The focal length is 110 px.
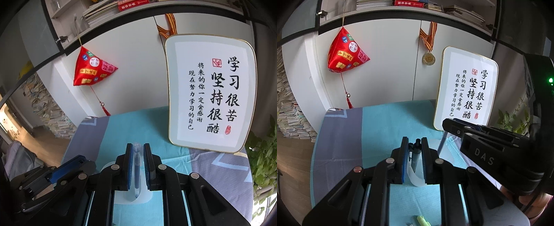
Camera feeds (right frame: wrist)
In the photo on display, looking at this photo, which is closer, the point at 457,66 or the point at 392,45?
the point at 457,66

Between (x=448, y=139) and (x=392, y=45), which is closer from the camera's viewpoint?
(x=448, y=139)

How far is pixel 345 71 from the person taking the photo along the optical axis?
40.1 centimetres

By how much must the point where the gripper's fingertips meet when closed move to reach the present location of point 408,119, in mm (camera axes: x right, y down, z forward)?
(-24, -17, 197)

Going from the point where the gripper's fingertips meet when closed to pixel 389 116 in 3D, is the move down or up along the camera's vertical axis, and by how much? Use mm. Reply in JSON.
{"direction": "up", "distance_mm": 25}

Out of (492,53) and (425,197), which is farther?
(492,53)

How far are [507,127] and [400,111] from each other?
507 mm

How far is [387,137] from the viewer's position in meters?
0.271

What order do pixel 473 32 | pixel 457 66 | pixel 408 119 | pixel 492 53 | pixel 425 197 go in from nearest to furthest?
1. pixel 425 197
2. pixel 457 66
3. pixel 408 119
4. pixel 473 32
5. pixel 492 53

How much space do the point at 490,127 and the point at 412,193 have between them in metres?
0.194

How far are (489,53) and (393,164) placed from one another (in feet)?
2.640

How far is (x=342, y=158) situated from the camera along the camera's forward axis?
0.668 feet

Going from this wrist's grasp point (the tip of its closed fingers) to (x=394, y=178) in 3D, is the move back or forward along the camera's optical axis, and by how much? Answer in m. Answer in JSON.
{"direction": "back", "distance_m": 0.065}

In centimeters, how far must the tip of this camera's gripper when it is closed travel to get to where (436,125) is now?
17.8

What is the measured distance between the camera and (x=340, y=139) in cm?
23.9

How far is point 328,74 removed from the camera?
37.6 cm

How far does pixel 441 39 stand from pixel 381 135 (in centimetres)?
49.4

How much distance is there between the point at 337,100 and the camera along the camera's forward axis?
0.494 meters

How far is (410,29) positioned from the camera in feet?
1.173

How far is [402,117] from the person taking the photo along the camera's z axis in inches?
12.95

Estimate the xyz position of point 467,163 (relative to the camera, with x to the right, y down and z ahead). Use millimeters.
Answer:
(135, 131, 234)

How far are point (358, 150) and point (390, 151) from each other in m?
0.085

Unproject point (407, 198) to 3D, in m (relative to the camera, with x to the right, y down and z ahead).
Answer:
(-0.019, 0.175, 0.168)

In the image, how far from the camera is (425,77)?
21.87 inches

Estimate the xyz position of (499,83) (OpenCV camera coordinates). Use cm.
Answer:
(59.8, -20.9, 56.0)

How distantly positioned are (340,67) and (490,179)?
0.587 m

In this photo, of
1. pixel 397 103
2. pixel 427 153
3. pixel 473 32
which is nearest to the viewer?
pixel 427 153
